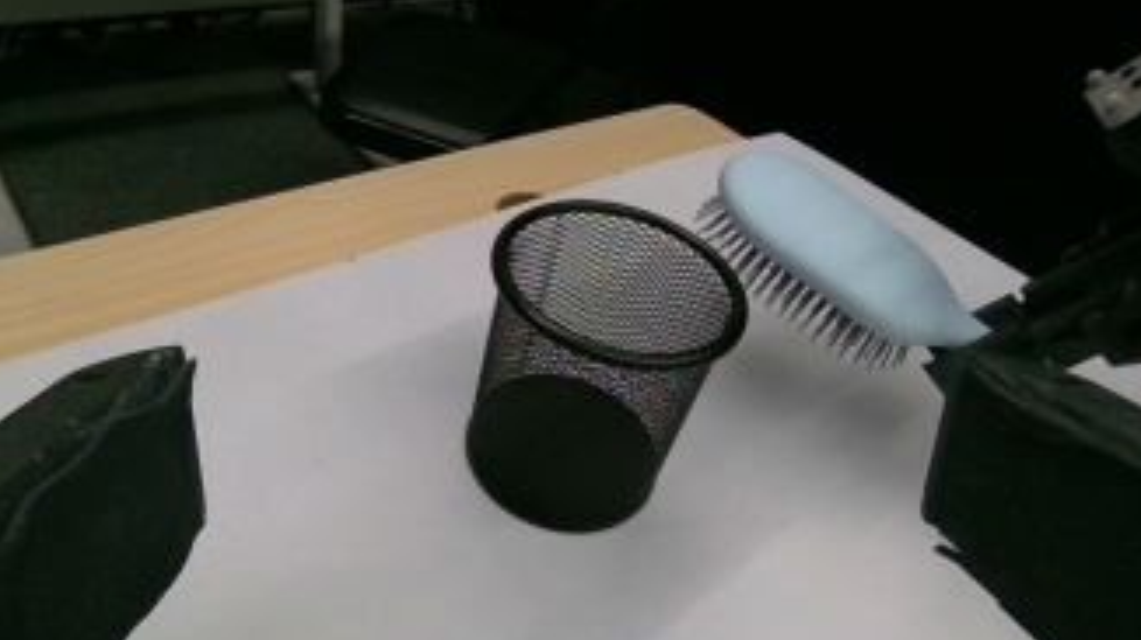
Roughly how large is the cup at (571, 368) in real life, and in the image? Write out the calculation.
True size ≈ 12.5 cm
Edges: (498, 497), (658, 218)
Size in the image = √((658 − 498)² + (497 − 218)²) = 322 px
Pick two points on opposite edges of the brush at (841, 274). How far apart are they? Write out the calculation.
True size ≈ 11.5 cm
Edges: (717, 186), (940, 344)
Size in the image = √((940 − 717)² + (344 − 186)²) = 273 px
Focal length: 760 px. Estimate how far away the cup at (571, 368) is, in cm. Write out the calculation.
Distance from the camera = focal length × true size / size in the image = 760 × 12.5 / 322 = 29.5 cm
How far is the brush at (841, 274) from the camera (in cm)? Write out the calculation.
Distance from the camera = focal length × true size / size in the image = 760 × 11.5 / 273 = 32.0 cm
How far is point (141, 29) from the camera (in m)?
1.888
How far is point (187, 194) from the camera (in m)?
1.462
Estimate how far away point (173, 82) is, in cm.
174.0
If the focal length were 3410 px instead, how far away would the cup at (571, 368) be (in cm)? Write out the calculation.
Distance from the camera = focal length × true size / size in the image = 3410 × 12.5 / 322 = 132.4 cm
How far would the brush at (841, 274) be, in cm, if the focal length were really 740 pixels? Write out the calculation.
Distance from the camera = focal length × true size / size in the image = 740 × 11.5 / 273 = 31.2 cm
